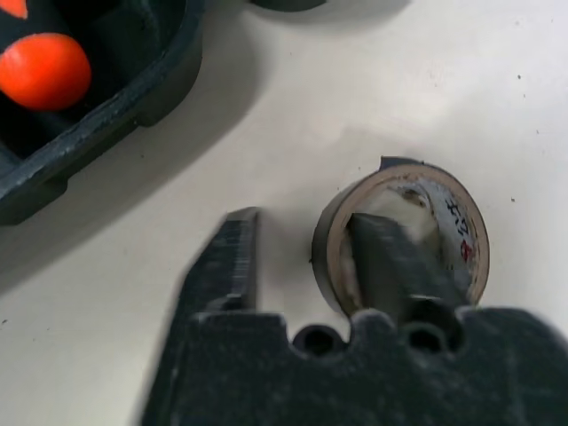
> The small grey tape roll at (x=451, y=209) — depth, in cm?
about 11.0 cm
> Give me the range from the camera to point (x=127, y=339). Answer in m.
about 0.093 m
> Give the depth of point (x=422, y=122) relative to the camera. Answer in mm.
about 115 mm
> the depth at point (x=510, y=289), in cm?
about 10.9 cm
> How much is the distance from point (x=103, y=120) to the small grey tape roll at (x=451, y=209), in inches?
about 4.0 in
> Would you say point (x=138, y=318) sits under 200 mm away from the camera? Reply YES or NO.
YES
